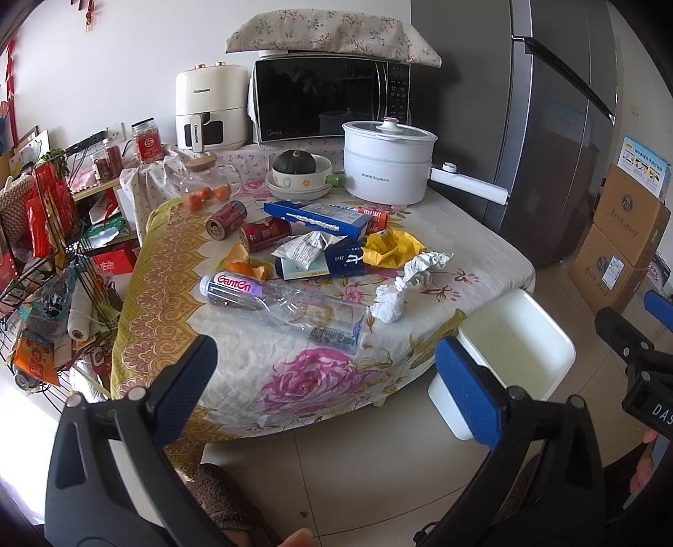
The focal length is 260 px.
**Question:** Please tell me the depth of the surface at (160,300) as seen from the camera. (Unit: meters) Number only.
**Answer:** 0.36

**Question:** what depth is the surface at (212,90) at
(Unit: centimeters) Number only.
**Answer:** 57

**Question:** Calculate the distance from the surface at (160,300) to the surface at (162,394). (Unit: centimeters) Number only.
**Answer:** 37

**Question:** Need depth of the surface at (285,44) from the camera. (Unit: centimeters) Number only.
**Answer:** 46

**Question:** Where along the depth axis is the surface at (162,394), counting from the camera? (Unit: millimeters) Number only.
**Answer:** 65

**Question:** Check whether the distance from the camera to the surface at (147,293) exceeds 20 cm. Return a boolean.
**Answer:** true

